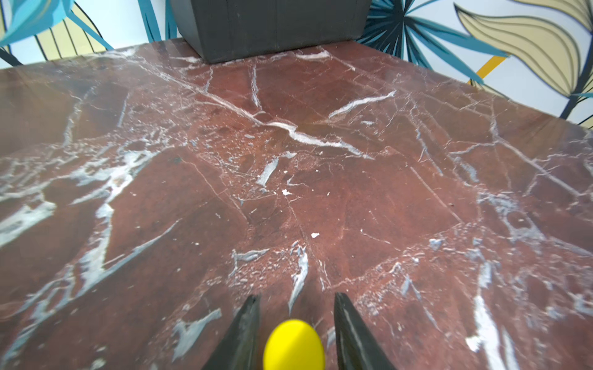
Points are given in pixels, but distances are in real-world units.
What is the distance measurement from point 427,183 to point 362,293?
117 mm

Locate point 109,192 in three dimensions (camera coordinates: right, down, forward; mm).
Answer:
(-140, 6, 155)

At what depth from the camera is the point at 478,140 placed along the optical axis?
0.772 ft

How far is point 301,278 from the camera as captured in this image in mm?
127

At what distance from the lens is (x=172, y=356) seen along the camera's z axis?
0.327 feet

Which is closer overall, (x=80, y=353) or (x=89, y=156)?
(x=80, y=353)

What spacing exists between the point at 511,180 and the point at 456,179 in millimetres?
56

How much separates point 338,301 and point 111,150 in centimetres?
21.6

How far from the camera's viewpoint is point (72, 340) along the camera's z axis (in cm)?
10.1

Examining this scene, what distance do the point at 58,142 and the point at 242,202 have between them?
0.179 meters

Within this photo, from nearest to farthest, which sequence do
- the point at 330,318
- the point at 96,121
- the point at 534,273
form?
the point at 330,318, the point at 534,273, the point at 96,121

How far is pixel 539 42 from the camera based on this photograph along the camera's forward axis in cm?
31.0

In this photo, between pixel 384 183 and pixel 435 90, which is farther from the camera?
pixel 435 90

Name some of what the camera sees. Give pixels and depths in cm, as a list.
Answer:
- round yellow cap (293, 343): 8.6 cm

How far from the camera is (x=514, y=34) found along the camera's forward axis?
0.323 metres

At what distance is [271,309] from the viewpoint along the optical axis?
11.5 cm

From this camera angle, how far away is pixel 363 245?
0.144 metres

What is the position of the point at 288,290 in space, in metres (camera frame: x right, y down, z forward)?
(-0.004, 0.058, 0.122)
